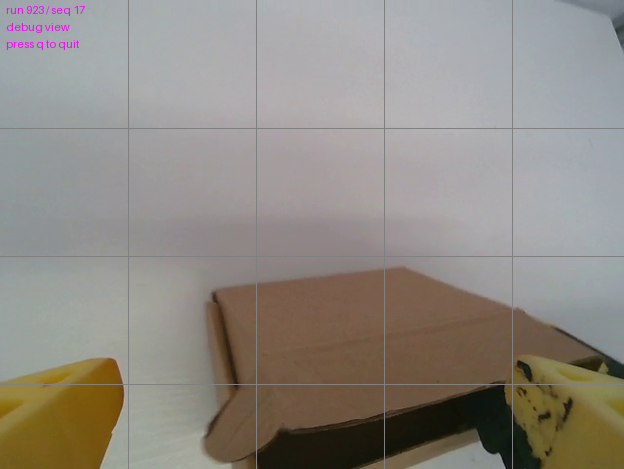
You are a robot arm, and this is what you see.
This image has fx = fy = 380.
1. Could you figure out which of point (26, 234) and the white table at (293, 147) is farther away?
The white table at (293, 147).
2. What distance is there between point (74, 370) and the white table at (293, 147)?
24.4 centimeters.
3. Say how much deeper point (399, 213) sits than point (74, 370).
24.1 centimeters.
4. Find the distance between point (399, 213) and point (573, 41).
41.2 centimeters.
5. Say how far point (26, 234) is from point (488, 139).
39.9 centimeters.
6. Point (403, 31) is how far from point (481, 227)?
21.2 centimeters.
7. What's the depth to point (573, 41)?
50.8 centimeters.
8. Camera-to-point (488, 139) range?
39.0 centimeters.
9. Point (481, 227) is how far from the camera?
35.3 centimeters.
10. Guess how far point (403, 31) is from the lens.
38.7 centimeters.
